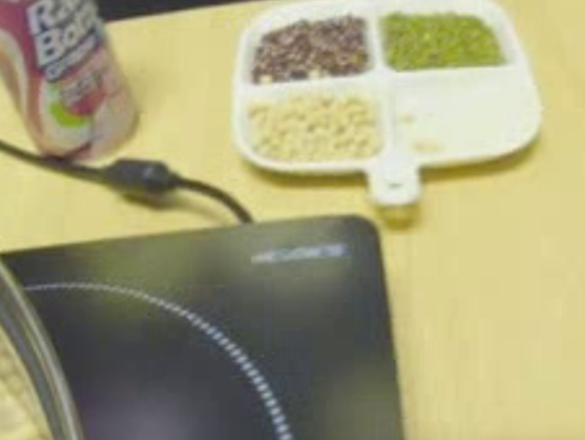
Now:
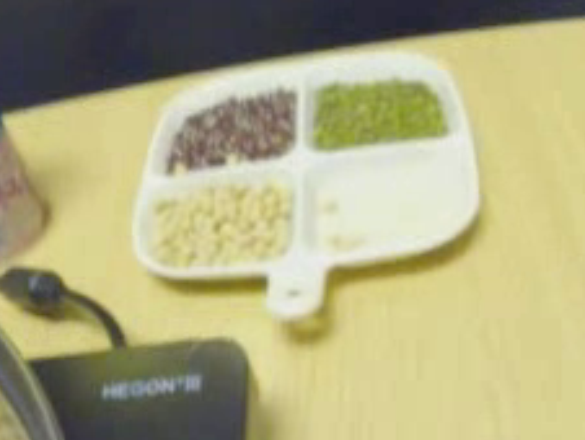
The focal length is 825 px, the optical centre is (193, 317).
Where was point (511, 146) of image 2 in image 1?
[560, 76]
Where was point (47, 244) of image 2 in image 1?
[142, 140]
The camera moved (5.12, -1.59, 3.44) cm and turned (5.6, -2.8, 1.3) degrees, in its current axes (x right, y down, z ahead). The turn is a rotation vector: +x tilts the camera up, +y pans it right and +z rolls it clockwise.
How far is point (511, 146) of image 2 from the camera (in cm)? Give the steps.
Match in image 1: (560, 76)
Lens distortion: too large to triangulate
Depth ≈ 27.5 cm
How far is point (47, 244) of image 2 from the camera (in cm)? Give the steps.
Match in image 1: (142, 140)
Lens distortion: too large to triangulate
Depth ≈ 32.7 cm
